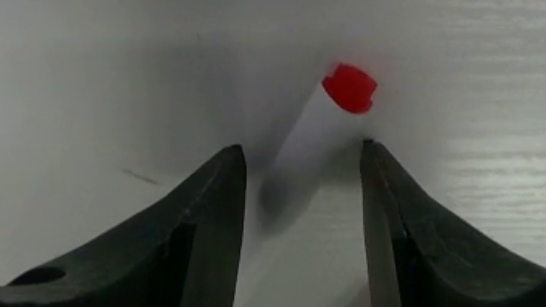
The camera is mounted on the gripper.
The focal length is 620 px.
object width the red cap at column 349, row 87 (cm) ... 1.2
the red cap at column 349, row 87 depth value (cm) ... 14.6
